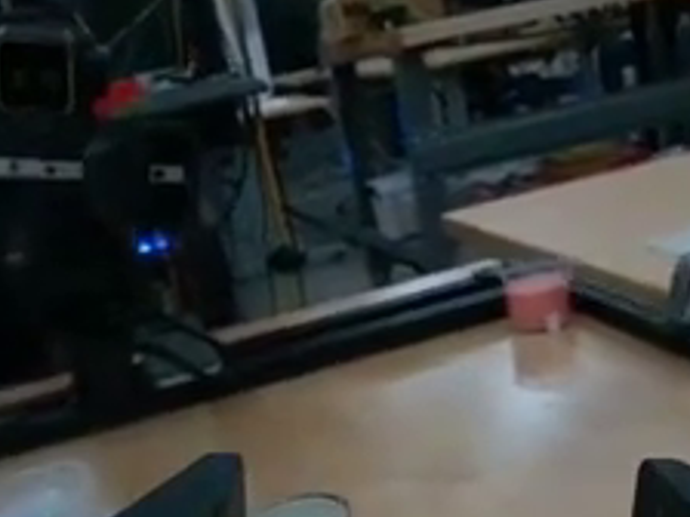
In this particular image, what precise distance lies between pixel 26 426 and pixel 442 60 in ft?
7.177

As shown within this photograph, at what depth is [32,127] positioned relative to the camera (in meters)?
0.582

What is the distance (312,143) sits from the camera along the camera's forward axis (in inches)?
128.70

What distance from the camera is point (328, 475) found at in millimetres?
586

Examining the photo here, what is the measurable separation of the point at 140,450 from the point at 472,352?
249 millimetres

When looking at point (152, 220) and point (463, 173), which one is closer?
point (152, 220)

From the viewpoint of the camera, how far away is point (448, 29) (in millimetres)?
2462

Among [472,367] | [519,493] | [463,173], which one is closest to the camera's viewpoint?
[519,493]

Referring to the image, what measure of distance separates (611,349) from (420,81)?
79.12 inches

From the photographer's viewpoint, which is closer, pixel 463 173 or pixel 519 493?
pixel 519 493

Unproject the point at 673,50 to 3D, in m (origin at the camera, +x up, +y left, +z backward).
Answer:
(0.590, -0.936, -2.912)

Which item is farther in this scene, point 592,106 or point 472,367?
point 592,106

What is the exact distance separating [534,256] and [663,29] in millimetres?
2082

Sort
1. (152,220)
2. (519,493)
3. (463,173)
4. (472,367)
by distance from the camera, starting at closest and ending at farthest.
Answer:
(519,493)
(152,220)
(472,367)
(463,173)

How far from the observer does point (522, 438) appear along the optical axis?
1.910 ft

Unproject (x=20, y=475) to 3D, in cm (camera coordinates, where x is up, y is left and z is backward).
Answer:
(-14.9, 22.3, -67.9)

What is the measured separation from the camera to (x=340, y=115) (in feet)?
9.623

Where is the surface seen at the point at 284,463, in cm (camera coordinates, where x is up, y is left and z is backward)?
(-12.6, 3.7, -61.2)

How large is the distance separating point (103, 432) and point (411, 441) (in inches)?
9.84

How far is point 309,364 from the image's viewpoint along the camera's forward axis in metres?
0.769

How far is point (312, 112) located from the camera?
10.337ft

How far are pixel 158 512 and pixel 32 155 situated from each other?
521 mm

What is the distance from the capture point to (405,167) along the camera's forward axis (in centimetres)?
263.4
